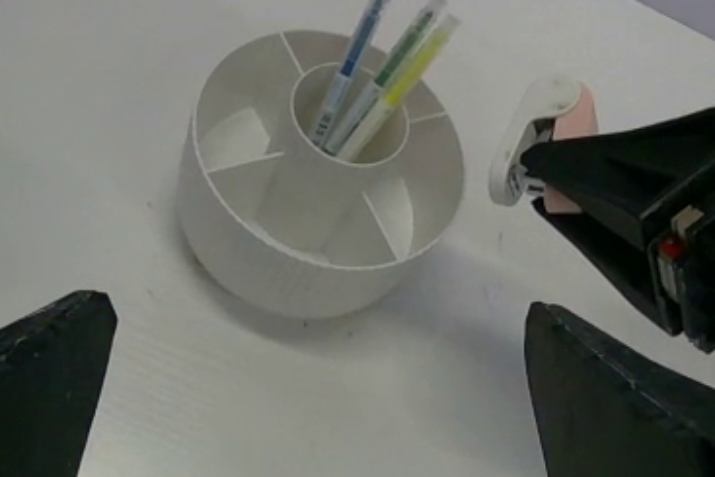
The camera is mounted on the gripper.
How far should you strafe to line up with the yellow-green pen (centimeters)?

4.7 right

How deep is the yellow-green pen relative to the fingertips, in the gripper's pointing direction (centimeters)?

22.5

